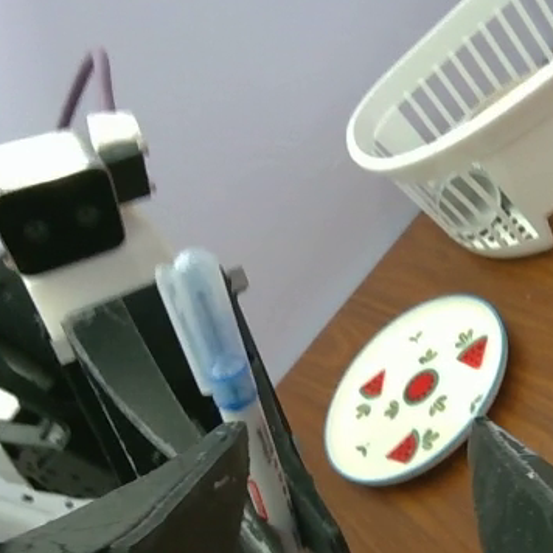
Query: Quick one: depth of the pen at x=191, y=285? In millimetres, please. A rough figure will do. Return JSON.
Result: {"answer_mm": 143}
Query: On which side, left or right, of the fingers is the white basket at x=552, y=93? Return JSON.
Result: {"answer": "right"}
Query: How far laterally do the gripper fingers have to travel to be aligned with the pen at x=191, y=285? In millimetres, please. A rough figure will do. Return JSON. Use signs: + is left.
Result: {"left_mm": 39}
Query: What's the remaining forward stroke to the white basket at x=552, y=93? In millimetres, please. A rough figure will do. Return JSON.
Result: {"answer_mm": 344}
Query: how much do we shift the wrist sideways to center the fingers on the watermelon-patterned plate at x=413, y=390
In millimetres, please. A rough figure will do. Return JSON. Use signs: + is left.
Result: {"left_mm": -49}
